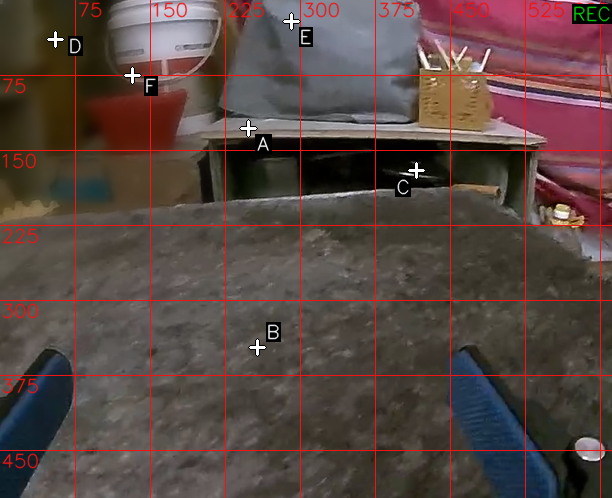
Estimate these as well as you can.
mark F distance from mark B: 974 millimeters
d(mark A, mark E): 278 millimeters
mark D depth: 894 millimeters
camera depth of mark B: 336 millimeters
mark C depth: 1033 millimeters
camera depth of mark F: 1055 millimeters
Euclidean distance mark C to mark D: 919 millimeters
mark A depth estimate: 961 millimeters
